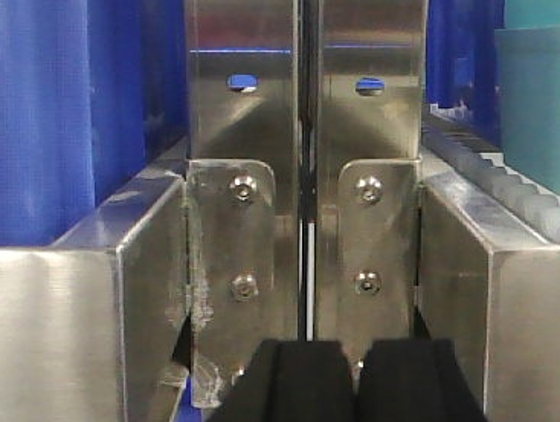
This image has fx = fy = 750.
Distance of point x=328, y=370 from the lens?
A. 2.5 in
B. 4.1 in
-> B. 4.1 in
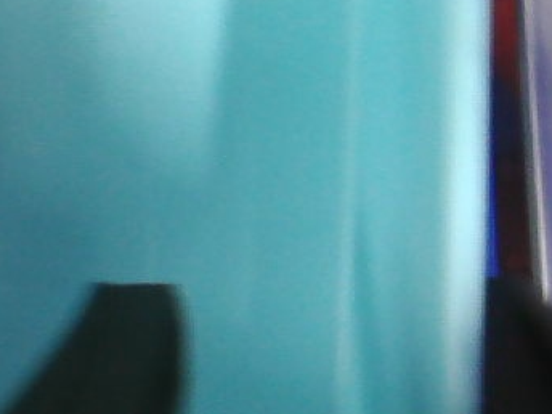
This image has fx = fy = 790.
Distance of point x=551, y=326 from the lens?
A. 24.4 in
B. 7.1 in
C. 3.9 in
D. 13.2 in
-> C. 3.9 in
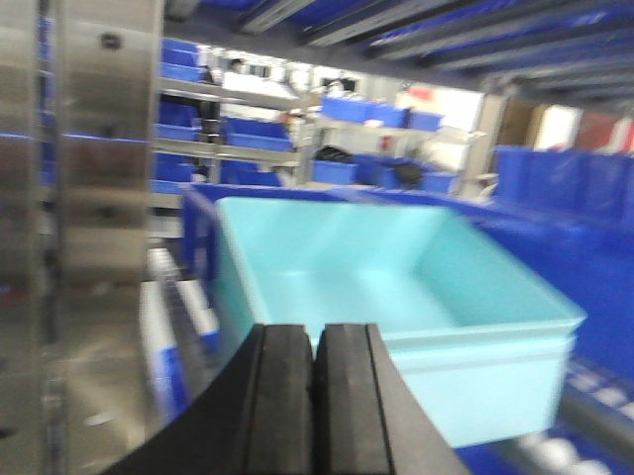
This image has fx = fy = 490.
Distance of point x=325, y=436 from the lens?
A. 1.6 in
B. 3.1 in
-> B. 3.1 in
